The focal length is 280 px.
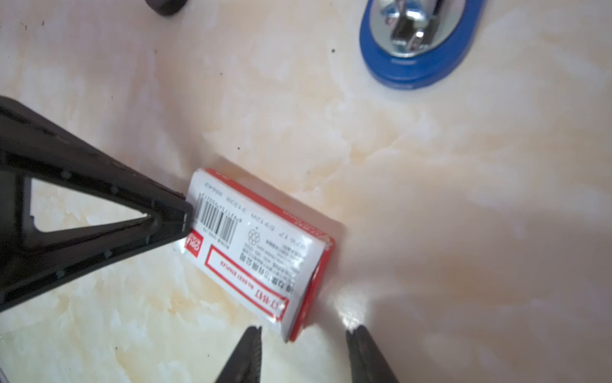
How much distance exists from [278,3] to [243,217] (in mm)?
90

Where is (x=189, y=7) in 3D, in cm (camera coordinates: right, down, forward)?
(-6.3, -9.4, 14.8)

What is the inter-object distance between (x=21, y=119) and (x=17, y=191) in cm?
2.4

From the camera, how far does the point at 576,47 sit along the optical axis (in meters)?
0.08

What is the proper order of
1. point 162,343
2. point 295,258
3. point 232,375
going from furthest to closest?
point 162,343 → point 295,258 → point 232,375

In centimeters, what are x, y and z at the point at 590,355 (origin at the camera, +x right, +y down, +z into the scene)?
(7.7, 4.1, 7.7)

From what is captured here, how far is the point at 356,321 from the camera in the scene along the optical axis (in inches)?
4.16

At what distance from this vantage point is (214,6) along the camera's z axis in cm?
14.0

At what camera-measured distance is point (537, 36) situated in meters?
0.08

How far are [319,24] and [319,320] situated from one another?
0.11 metres

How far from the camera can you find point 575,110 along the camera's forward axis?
7.8 centimetres

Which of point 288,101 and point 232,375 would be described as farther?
point 288,101

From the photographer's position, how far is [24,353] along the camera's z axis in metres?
0.23

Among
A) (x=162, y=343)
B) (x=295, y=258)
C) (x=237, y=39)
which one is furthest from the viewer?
(x=162, y=343)

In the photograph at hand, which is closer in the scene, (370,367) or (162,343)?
(370,367)

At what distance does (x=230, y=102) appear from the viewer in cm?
13.4

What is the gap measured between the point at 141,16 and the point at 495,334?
0.743 ft

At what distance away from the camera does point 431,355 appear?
94 millimetres

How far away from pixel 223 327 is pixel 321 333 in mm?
52

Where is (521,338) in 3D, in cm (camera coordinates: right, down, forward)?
(6.3, 4.0, 8.3)

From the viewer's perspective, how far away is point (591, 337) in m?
0.08

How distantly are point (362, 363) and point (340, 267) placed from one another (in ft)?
0.12
